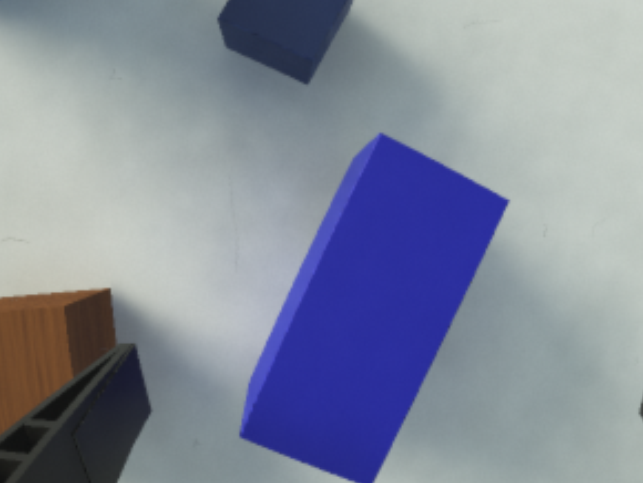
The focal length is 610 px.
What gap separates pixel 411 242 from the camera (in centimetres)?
13.6

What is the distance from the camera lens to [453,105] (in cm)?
18.9

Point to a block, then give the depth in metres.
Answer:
(369, 311), 0.136 metres

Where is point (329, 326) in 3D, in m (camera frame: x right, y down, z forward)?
(0.002, 0.019, 0.135)

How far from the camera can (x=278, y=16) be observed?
15.7 centimetres

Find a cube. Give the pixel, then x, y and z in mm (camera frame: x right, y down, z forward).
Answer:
[9, 360], at (-80, 27, 140)

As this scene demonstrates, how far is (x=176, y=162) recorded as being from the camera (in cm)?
18.4

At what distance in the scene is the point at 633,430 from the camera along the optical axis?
0.197 meters

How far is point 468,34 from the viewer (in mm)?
189

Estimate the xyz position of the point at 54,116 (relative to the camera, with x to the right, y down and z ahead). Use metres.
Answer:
(-0.086, -0.041, 0.181)

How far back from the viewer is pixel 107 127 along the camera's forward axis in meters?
0.182

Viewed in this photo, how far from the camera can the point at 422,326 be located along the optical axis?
0.137 metres
